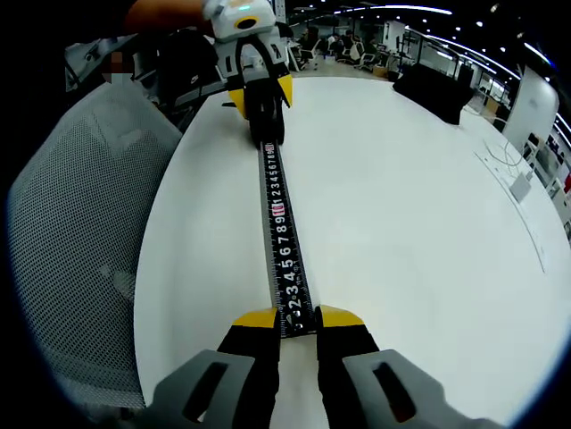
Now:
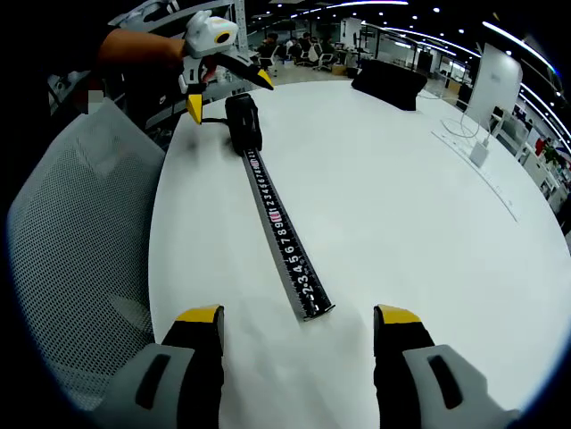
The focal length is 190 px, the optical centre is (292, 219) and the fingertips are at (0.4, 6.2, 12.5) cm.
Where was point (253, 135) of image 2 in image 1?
[274, 125]
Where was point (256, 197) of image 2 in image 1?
[262, 187]
